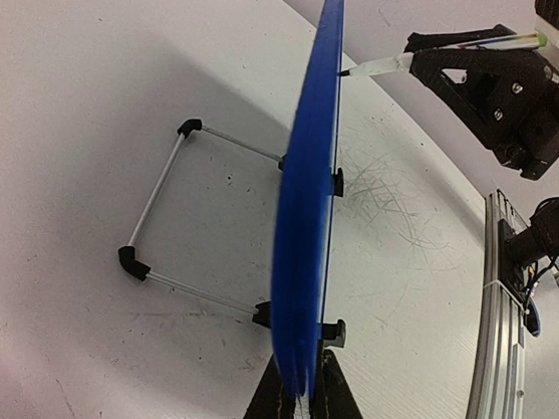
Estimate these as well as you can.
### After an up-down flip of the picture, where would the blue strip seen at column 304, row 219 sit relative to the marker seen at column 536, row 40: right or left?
left

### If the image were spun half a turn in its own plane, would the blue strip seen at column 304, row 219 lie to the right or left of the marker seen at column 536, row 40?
right

